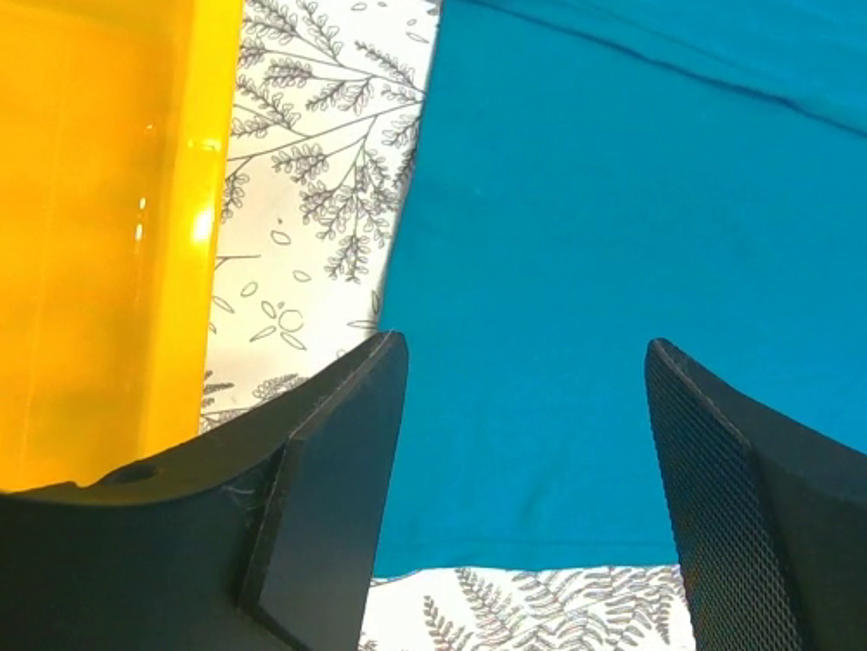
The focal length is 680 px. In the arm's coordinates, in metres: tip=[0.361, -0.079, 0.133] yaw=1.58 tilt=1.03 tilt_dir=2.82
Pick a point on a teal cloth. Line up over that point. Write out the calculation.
Teal cloth: at (715, 132)
Where the gripper would land: (374, 335)
Error right in the picture ≈ 0.163 m
Error up in the picture ≈ 0.096 m
Picture right, in the arm's axes = (cos(yaw), sin(yaw)) = (cos(1.58), sin(1.58)) = (-0.009, 1.000)
Picture up, in the arm's axes = (-sin(yaw), cos(yaw)) = (-1.000, -0.009)
Move = error right × picture right + error up × picture up = 0.163 × (-0.009, 1.000) + 0.096 × (-1.000, -0.009) = (-0.097, 0.162) m
Target = tip + move = (0.361, -0.079) + (-0.097, 0.162) = (0.264, 0.083) m
Distance to move = √((-0.097)² + 0.162²) = 0.189 m
Lined up to begin with (within 0.02 m)? 0.189 ≥ 0.02, so no
